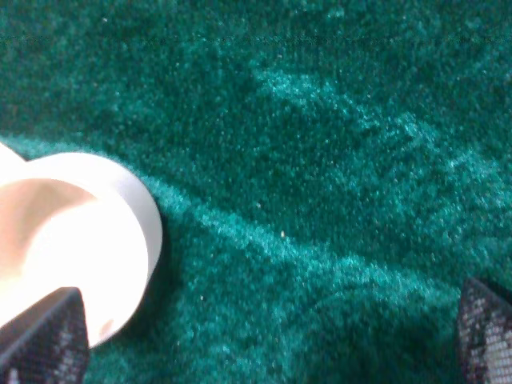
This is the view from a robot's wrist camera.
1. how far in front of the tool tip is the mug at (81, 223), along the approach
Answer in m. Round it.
The mug at (81, 223) is 0.05 m ahead.
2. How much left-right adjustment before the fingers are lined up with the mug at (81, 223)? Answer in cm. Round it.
Just about 6 cm left.
